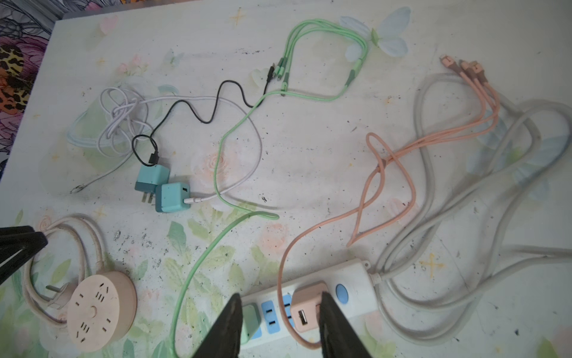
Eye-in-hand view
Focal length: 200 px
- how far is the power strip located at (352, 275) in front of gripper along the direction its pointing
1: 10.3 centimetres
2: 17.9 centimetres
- 1
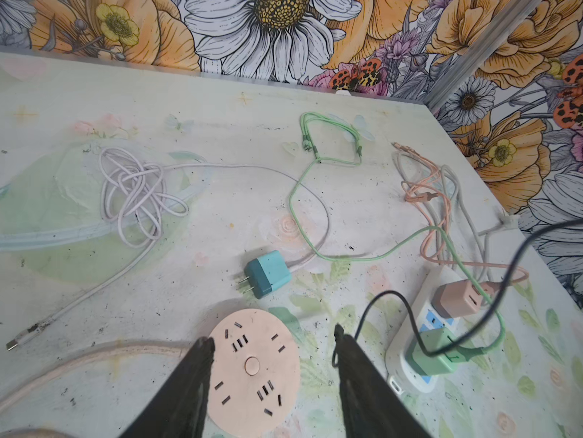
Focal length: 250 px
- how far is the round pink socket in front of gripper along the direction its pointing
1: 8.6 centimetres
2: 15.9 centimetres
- 1
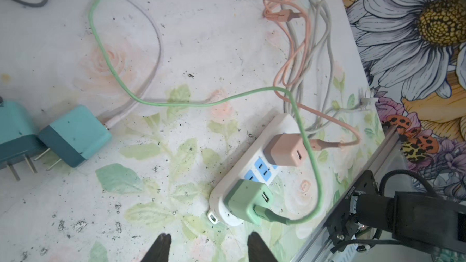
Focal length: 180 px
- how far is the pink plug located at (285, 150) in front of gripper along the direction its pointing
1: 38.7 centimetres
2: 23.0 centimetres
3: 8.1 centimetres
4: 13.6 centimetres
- 4
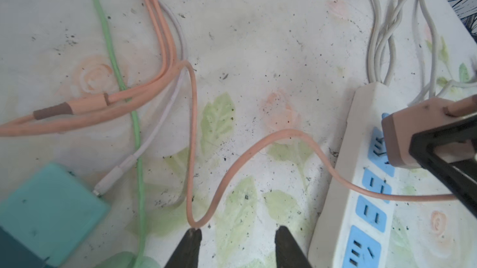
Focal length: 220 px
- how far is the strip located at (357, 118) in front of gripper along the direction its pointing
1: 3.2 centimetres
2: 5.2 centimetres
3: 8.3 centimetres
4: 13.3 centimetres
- 4
